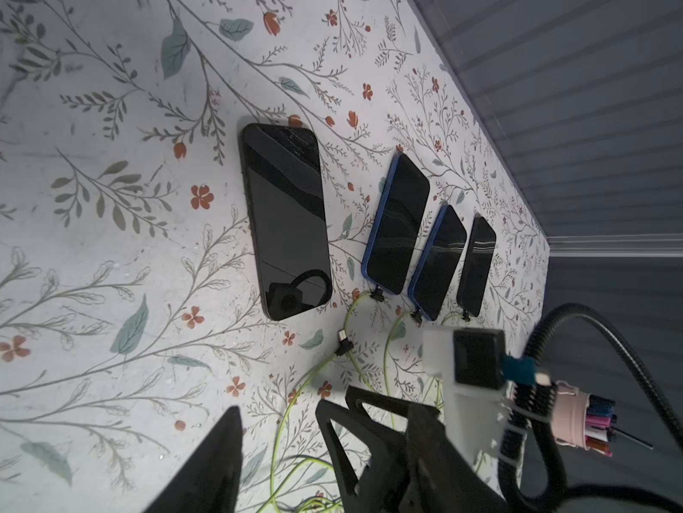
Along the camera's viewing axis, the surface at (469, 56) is 45.2 cm out.
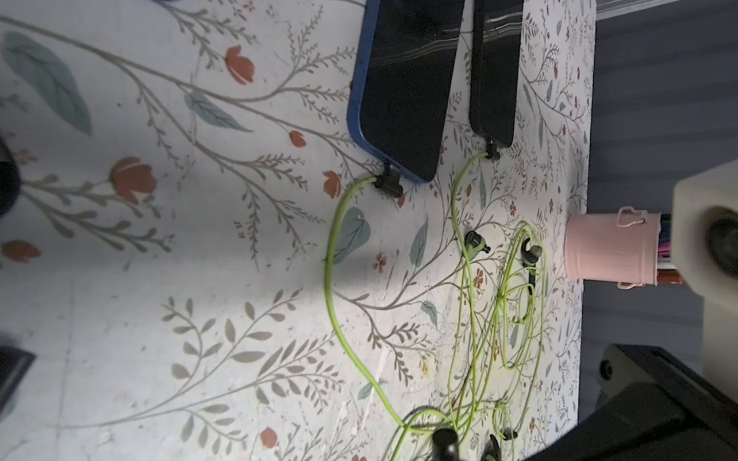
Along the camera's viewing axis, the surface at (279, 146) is 16.6 cm out.
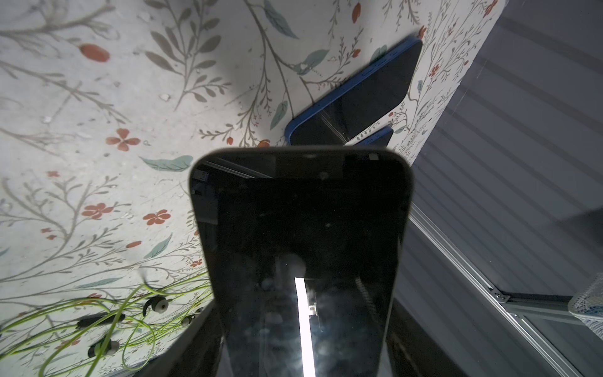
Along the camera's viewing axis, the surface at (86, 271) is 15.0 cm out.
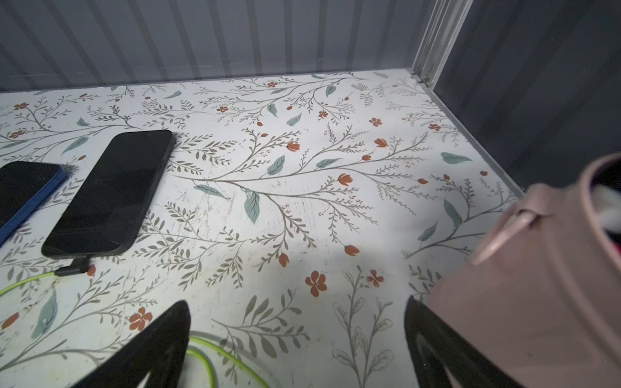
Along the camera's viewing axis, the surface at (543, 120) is 24.3 cm out.
